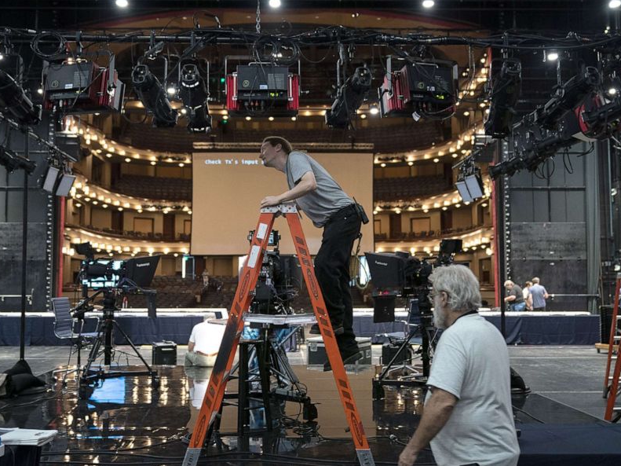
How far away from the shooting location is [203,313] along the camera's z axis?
15.9 meters

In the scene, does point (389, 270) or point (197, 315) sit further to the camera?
point (197, 315)

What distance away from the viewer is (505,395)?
241 cm

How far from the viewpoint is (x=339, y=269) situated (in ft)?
13.3

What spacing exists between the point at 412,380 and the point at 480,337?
3.41m

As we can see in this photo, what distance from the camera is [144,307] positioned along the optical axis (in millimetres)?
27210

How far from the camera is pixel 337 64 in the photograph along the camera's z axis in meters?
7.31

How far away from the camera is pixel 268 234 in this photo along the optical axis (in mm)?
3483

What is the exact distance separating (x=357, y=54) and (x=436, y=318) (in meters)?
24.4

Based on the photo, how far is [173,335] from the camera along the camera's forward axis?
48.4 ft

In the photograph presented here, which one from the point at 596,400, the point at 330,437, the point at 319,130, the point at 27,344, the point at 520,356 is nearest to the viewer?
the point at 330,437

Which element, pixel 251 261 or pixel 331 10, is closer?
pixel 251 261

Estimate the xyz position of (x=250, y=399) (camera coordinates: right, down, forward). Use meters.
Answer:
(-0.52, 1.44, 4.98)

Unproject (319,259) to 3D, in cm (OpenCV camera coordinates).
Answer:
(6, 19, 409)

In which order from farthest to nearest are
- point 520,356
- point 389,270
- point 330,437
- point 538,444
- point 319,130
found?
point 319,130
point 520,356
point 389,270
point 330,437
point 538,444

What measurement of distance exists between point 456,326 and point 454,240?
3543 millimetres

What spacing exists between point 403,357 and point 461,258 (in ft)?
97.2

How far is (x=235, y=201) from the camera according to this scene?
25058 millimetres

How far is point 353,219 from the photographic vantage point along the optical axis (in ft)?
13.5

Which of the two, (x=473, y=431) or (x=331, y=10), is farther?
(x=331, y=10)

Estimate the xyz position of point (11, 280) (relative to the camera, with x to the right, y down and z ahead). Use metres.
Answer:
(-9.71, 1.53, 18.47)

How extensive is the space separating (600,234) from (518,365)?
1045 cm

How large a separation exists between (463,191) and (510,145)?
282 inches
